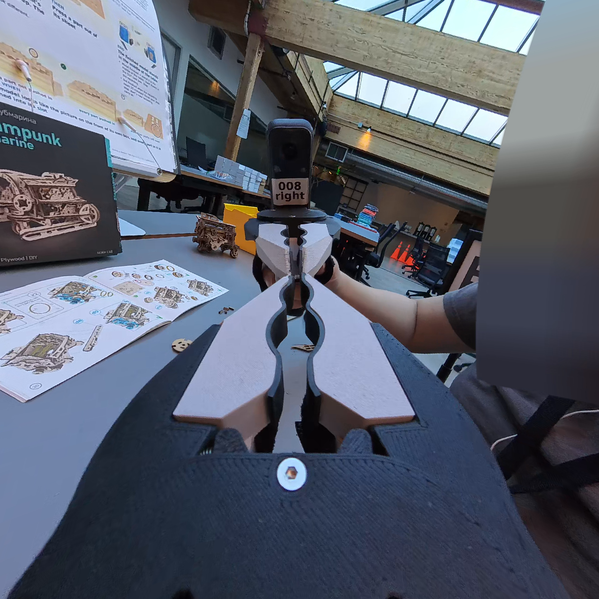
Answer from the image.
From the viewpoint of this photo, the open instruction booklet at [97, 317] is 27.8 cm away.
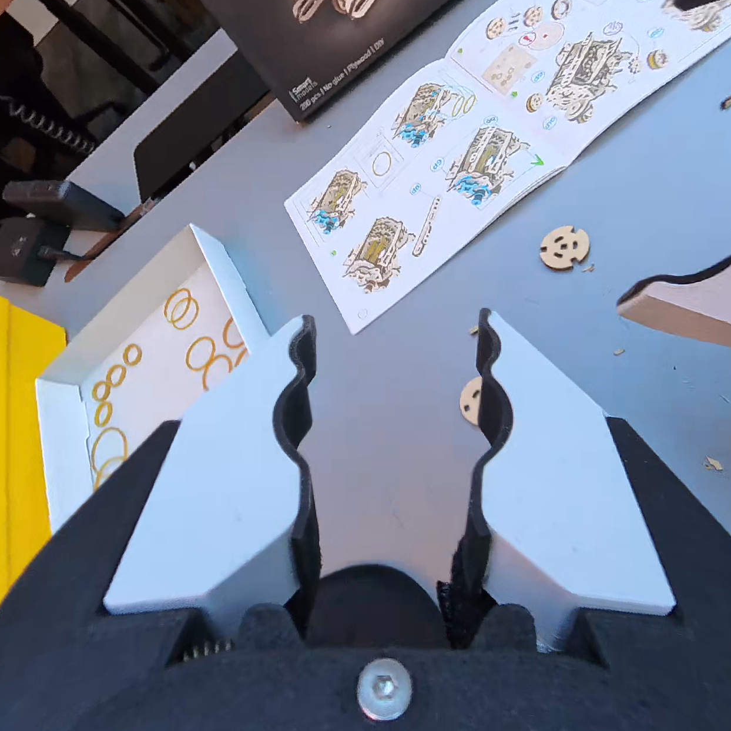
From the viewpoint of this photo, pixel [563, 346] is 22.2 cm away.
